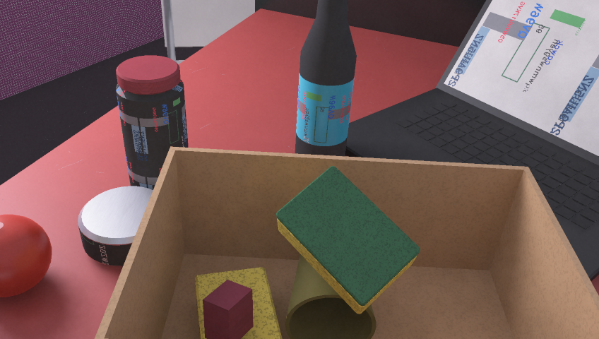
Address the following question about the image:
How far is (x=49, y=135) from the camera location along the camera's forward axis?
95.04 inches

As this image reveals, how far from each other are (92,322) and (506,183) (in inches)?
14.39

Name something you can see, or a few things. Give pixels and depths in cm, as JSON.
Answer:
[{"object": "jar", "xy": [150, 114], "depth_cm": 52.2}, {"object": "laptop", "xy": [513, 109], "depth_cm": 75.3}]

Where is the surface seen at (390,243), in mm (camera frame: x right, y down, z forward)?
(63, 51, 385)

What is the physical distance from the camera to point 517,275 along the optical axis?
0.467 m

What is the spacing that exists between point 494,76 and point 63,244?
0.587m

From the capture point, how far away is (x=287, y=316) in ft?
1.378

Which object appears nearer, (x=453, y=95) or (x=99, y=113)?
(x=453, y=95)

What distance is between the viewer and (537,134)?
728 mm

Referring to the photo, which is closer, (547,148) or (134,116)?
(134,116)

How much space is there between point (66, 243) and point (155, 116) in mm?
150

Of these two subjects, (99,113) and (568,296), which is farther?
(99,113)

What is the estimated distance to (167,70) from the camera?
52.5 cm

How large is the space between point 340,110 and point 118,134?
28.7 centimetres

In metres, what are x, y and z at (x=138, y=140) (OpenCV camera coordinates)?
(-0.155, -0.028, 0.539)

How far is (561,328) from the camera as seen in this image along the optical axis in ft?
1.273

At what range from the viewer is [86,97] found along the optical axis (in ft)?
8.880

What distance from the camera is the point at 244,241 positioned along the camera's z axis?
51.9cm
